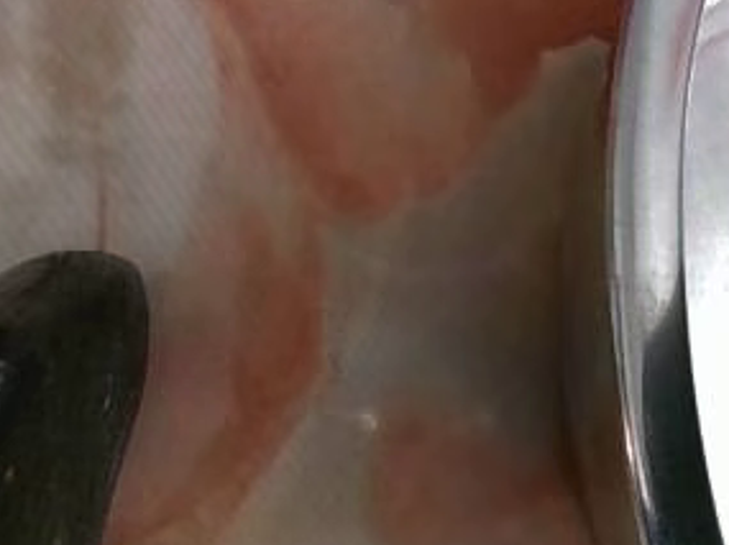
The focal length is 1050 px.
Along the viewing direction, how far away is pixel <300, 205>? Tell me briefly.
Close to 11.9 centimeters.

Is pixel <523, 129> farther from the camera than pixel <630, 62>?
Yes

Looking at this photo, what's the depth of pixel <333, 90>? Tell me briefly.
Estimated at 12.3 centimeters.

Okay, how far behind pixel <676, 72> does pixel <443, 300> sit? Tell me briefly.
3.4 centimeters more distance.

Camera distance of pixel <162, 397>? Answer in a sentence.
I'd say 11.0 centimeters.

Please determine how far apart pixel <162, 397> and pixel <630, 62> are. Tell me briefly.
Just about 5.8 centimeters.

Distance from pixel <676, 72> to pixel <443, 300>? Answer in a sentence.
They're about 4.4 centimeters apart.

